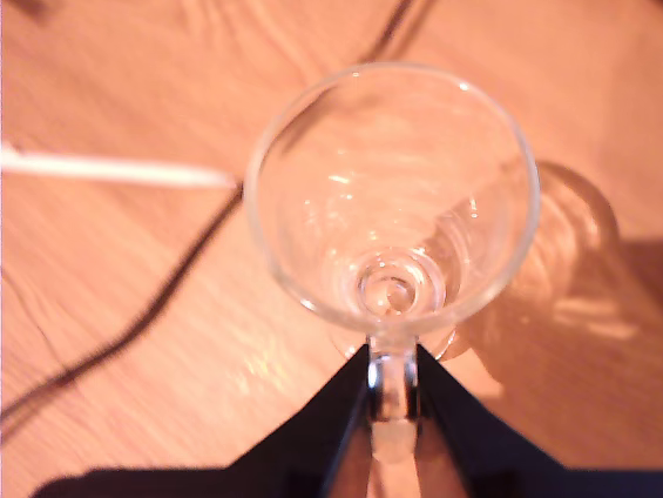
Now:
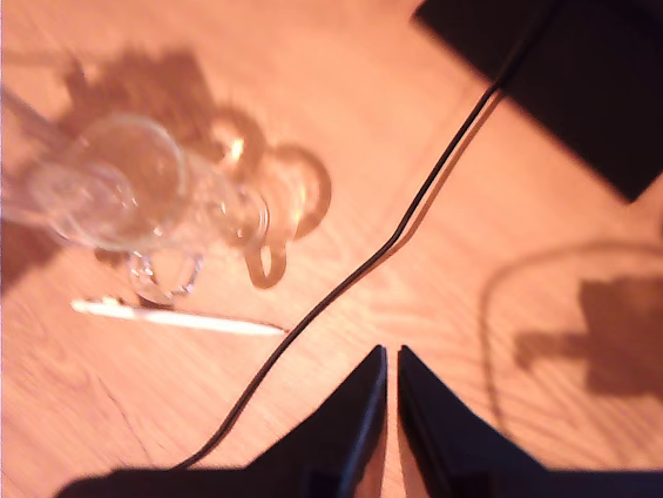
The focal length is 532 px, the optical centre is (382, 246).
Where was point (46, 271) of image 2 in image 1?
out of view
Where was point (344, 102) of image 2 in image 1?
out of view
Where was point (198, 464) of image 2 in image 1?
[119, 356]
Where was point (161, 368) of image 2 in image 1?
[71, 235]
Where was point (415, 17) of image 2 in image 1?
out of view
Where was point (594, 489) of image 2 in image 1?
on the gripper
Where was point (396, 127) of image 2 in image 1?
out of view
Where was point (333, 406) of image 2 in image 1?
on the gripper
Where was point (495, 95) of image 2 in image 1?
out of view
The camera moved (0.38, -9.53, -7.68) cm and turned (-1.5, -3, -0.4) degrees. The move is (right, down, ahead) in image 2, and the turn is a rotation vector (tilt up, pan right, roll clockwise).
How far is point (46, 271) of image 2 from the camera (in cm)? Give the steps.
Match in image 1: out of view, so can't triangulate
Estimated depth ≈ 38.0 cm
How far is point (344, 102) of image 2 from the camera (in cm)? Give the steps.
Match in image 1: out of view, so can't triangulate
Estimated depth ≈ 35.8 cm
